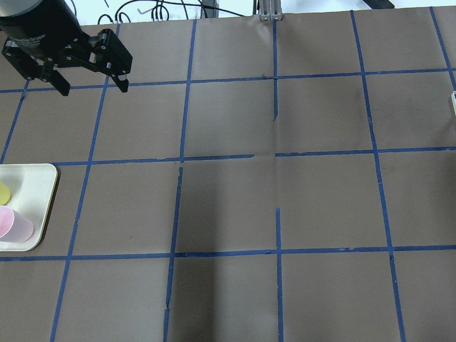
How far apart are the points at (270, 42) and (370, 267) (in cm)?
67.6
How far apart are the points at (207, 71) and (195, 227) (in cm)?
44.6
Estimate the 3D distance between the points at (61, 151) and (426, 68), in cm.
100.4
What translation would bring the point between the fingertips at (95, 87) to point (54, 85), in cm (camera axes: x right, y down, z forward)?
-4.9, 0.2, -2.4
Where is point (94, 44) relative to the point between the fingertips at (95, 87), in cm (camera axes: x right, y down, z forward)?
4.4, -3.6, -9.3
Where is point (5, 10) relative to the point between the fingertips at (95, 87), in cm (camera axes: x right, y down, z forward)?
-0.4, -4.2, -17.7
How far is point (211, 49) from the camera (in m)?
1.04
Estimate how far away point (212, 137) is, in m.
0.91
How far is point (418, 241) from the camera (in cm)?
77.3
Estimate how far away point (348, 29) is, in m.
1.04
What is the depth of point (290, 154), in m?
0.88
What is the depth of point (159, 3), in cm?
118.0
